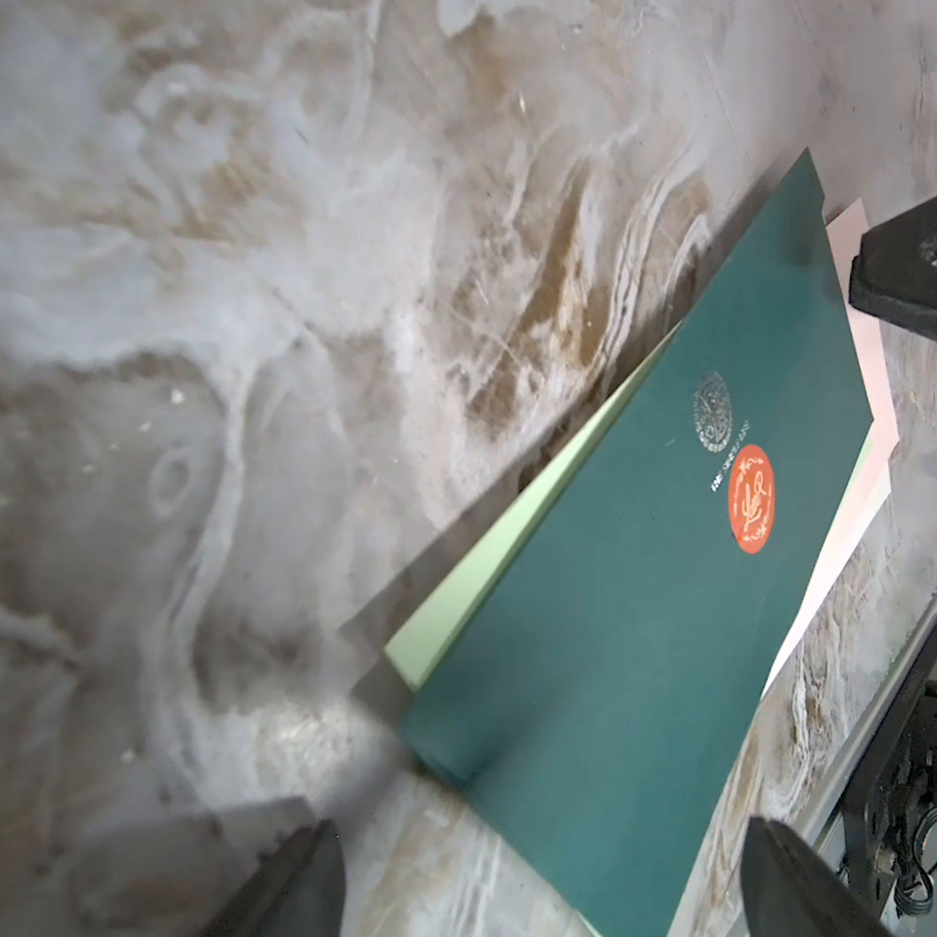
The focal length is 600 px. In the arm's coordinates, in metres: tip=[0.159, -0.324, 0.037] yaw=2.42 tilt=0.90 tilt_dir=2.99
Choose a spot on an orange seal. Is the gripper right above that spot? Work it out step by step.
Orange seal: at (751, 498)
Going straight down, the gripper lands at: (449, 802)
Error right in the picture: about 0.110 m
Error up in the picture: about 0.053 m
Picture right, in the arm's axes = (cos(yaw), sin(yaw)) = (cos(2.42), sin(2.42)) = (-0.751, 0.661)
Picture up, in the arm's axes = (-sin(yaw), cos(yaw)) = (-0.661, -0.751)
Move = error right * picture right + error up * picture up = 0.110 * (-0.751, 0.661) + 0.053 * (-0.661, -0.751) = (-0.118, 0.033) m
New position = tip + move = (0.159, -0.324) + (-0.118, 0.033) = (0.041, -0.291) m
Distance to move = sqrt((-0.118)^2 + 0.033^2) = 0.123 m
Lined up (within 0.02 m)? 0.123 >= 0.02, so no
